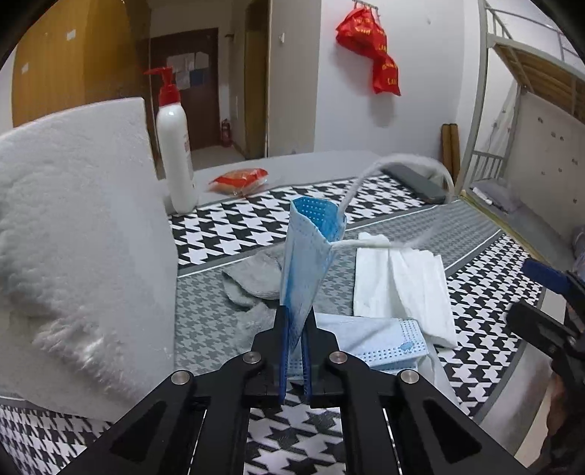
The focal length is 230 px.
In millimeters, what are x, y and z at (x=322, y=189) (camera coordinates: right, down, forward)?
(47, -76, 357)

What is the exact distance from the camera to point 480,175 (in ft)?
3.867

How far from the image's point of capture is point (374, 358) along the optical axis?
0.120m

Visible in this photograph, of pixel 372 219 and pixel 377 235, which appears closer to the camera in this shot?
pixel 377 235

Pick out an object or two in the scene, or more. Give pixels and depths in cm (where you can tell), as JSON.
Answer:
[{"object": "folded white cloth", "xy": [401, 287], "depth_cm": 17.5}, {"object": "grey sock", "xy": [250, 279], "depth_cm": 18.1}, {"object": "white foam block", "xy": [73, 235]}, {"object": "blue face mask", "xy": [309, 254], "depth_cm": 8.5}]

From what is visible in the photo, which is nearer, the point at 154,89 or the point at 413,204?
the point at 413,204

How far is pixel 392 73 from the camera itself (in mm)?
1084

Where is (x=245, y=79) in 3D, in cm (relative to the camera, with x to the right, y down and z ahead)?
(-52.6, -180.3, 214.6)

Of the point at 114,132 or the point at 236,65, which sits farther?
the point at 236,65

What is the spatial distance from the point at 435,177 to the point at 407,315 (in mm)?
2117

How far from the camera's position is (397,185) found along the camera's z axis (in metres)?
0.391

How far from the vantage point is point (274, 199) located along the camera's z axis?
322 mm

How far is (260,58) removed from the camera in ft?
6.505

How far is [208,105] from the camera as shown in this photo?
3.027 m

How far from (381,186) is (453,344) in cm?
30.0

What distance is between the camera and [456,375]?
4.73 inches

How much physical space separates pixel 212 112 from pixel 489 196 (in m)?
3.653

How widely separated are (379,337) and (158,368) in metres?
0.137
